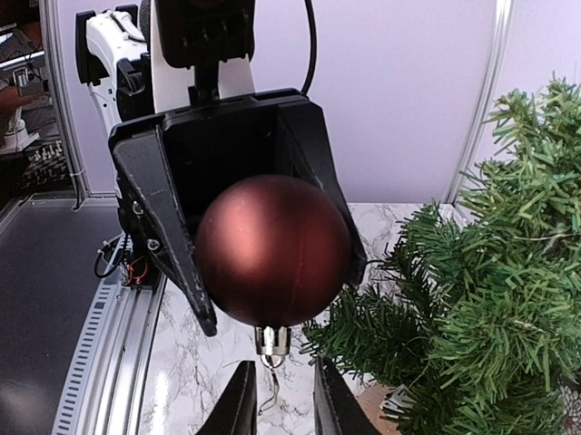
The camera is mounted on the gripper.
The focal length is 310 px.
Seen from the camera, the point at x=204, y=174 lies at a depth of 5.7 inches.
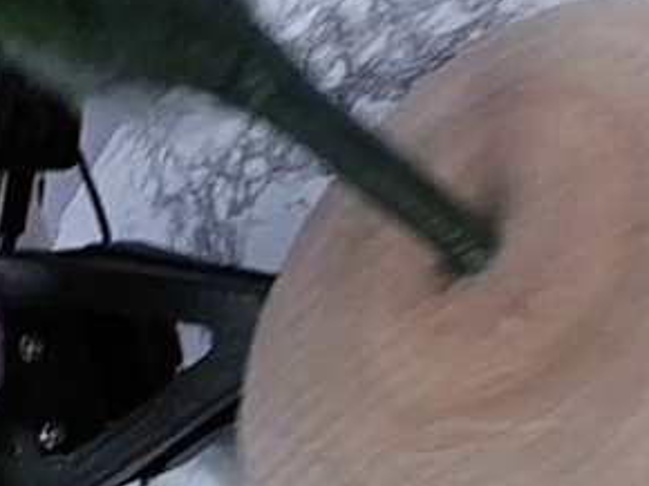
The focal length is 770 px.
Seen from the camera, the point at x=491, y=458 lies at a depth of 3.4 inches.
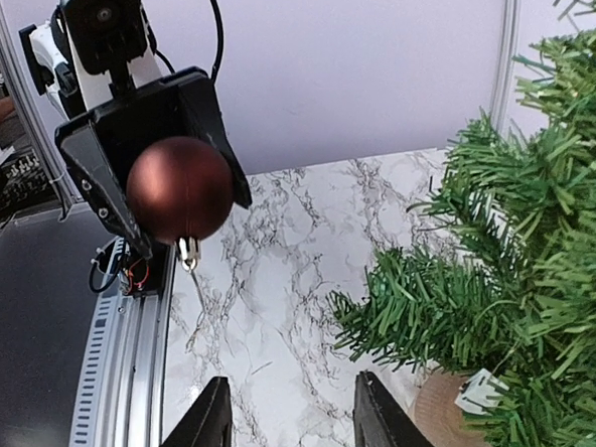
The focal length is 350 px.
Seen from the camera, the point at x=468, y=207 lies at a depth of 6.5 inches.
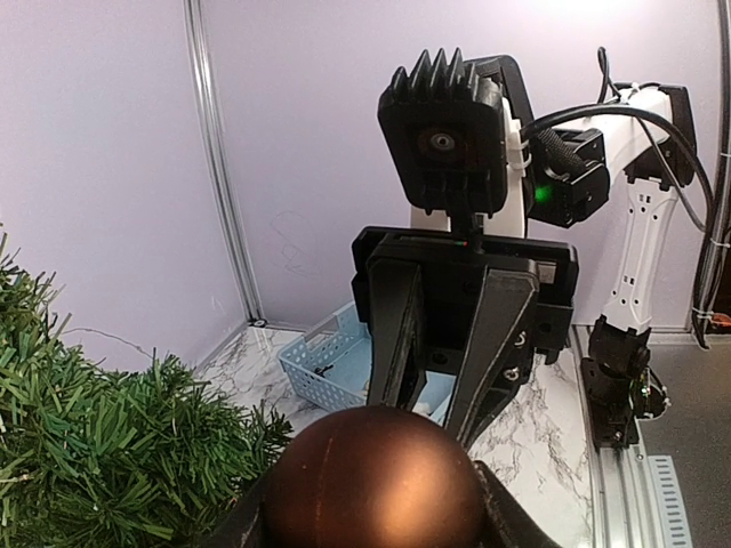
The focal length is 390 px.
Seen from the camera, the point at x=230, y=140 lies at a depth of 30.3 inches.
